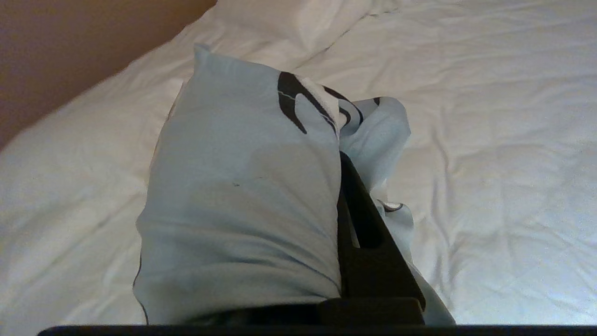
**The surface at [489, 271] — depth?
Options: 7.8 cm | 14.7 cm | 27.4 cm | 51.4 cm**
51.4 cm

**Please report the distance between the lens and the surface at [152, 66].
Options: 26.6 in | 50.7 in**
50.7 in

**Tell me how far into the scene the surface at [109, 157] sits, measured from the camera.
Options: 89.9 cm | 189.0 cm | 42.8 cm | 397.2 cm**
89.9 cm

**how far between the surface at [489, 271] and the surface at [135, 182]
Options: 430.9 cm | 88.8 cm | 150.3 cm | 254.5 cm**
88.8 cm

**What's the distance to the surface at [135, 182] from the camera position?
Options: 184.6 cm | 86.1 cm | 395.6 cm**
86.1 cm

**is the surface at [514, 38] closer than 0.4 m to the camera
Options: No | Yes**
No

